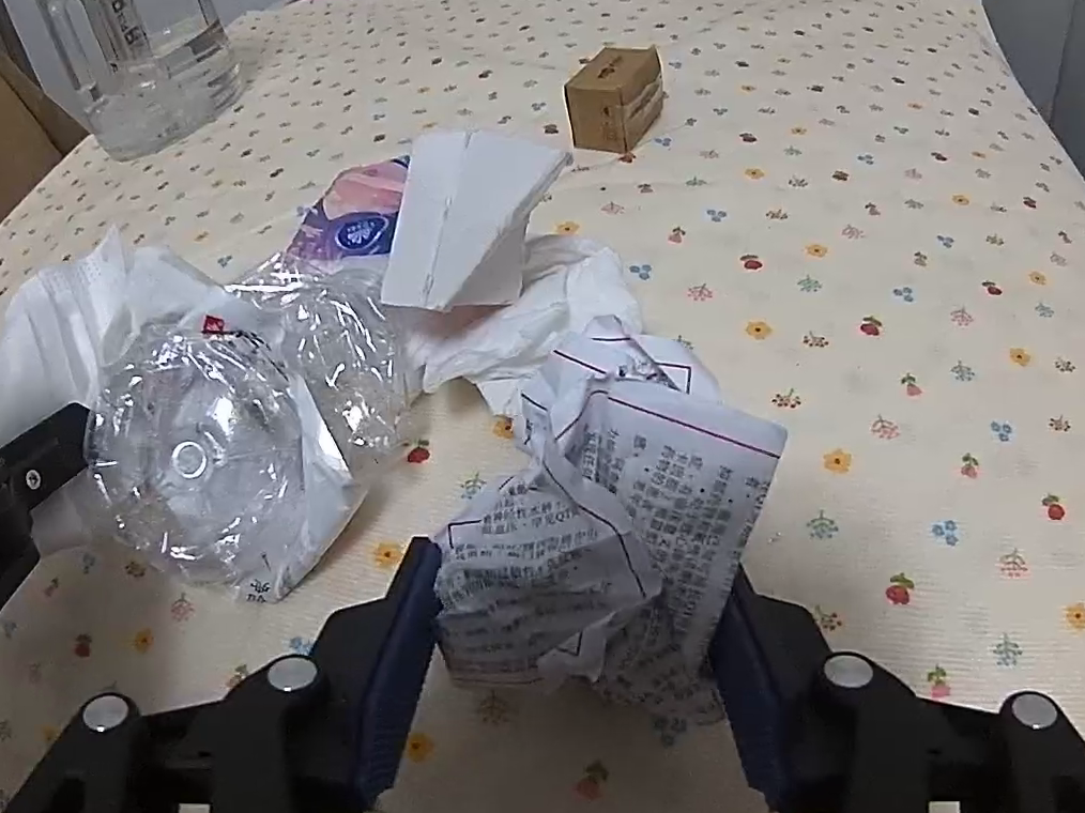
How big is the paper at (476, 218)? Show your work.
Physical size ~ 4.5 cm
Opposite edges: (458, 306), (495, 134)
Size in the image = sqrt((495 - 458)**2 + (306 - 134)**2) = 176 px
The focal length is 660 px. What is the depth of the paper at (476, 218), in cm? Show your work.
Depth = focal length * physical size / size in the image = 660 * 4.5 / 176 = 16.9 cm
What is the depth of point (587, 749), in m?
0.124
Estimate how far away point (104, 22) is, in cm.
29.6
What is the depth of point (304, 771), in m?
0.064
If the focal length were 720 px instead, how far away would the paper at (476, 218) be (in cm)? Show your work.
Depth = focal length * physical size / size in the image = 720 * 4.5 / 176 = 18.4 cm
